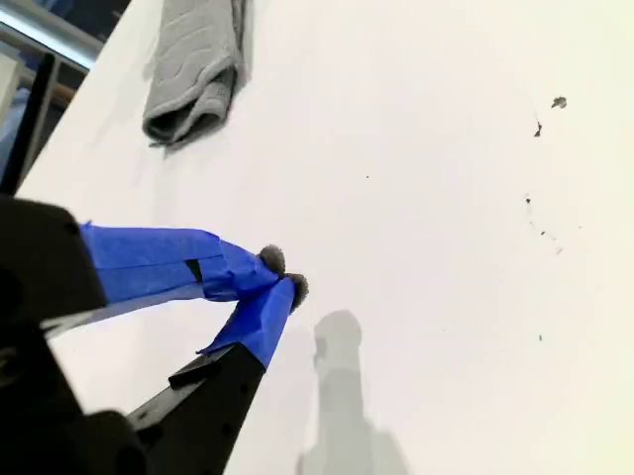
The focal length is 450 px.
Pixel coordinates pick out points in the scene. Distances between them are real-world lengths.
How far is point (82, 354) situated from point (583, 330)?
0.314 meters

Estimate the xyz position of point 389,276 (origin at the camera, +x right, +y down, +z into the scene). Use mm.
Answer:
(23, 13, 148)

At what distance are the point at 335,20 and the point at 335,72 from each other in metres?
0.034

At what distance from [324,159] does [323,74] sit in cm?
4.9

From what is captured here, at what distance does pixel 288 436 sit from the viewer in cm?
15.7

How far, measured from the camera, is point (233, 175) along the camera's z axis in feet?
0.799

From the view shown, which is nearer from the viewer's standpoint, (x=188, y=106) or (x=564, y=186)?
(x=564, y=186)

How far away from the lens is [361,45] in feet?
0.657

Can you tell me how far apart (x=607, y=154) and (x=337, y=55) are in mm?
134

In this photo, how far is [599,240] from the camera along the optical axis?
0.107 meters

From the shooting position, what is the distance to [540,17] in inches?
5.49

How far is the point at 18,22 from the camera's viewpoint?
1841mm

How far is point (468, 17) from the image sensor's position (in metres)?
0.161

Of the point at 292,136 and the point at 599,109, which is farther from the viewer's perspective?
the point at 292,136

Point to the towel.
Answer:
[193,64]

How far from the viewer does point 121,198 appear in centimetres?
35.9

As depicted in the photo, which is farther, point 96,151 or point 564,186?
point 96,151

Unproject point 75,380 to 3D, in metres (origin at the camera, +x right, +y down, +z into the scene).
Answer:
(-0.167, 0.098, 0.306)
